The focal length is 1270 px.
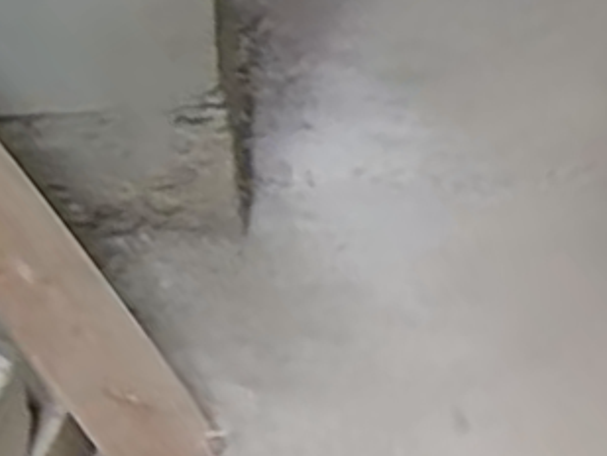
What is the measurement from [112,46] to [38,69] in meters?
0.078

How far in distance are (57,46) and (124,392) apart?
33.2 centimetres

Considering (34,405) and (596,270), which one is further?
(596,270)

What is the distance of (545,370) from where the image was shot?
1.196m

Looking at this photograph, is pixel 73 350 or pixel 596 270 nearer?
pixel 73 350

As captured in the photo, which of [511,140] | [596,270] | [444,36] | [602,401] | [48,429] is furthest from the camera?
[444,36]

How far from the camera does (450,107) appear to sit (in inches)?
62.98

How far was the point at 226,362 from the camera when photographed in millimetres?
1216

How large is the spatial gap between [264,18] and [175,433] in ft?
2.747

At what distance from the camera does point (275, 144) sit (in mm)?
1521

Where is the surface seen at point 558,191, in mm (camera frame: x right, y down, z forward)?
(283, -40, 1439)

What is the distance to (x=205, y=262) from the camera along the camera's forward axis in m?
1.337

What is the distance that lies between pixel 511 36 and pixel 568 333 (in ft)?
1.999

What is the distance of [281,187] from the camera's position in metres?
1.434

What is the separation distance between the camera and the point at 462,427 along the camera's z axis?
3.737 ft

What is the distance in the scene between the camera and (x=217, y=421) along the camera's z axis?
1.145 meters

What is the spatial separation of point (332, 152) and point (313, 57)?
21.2 cm

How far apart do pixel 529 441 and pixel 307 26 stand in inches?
32.17

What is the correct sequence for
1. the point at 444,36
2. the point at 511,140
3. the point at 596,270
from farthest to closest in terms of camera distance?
the point at 444,36, the point at 511,140, the point at 596,270

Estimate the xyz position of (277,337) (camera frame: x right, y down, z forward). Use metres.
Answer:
(-0.025, 0.107, 1.245)

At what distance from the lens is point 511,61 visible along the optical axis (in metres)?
1.681

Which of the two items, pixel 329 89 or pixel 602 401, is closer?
pixel 602 401

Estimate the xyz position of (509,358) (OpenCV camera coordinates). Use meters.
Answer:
(0.193, 0.123, 1.207)
